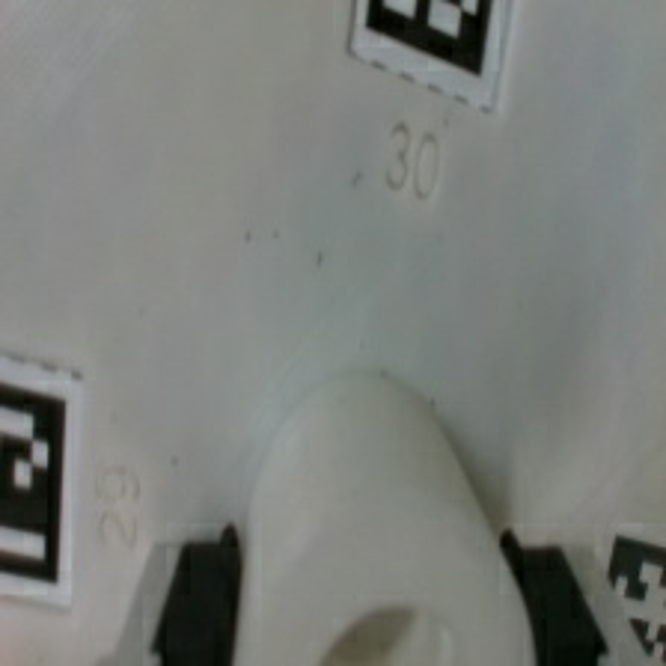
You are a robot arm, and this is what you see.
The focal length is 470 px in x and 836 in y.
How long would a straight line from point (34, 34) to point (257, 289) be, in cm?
A straight line from point (34, 34) to point (257, 289) would be 3.9 centimetres long.
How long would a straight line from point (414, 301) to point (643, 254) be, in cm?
A straight line from point (414, 301) to point (643, 254) would be 4.4 centimetres long.
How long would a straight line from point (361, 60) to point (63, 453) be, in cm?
A straight line from point (361, 60) to point (63, 453) would be 6.2 centimetres long.
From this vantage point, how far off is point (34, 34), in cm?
The distance from the camera to point (34, 34) is 6.9 centimetres.
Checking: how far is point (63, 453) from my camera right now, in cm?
The camera's distance to point (63, 453) comes out to 8.0 centimetres.
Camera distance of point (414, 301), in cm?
The picture puts point (414, 301) at a depth of 8.3 centimetres.
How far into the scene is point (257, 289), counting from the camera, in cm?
The estimated depth of point (257, 289) from the camera is 8.0 centimetres.
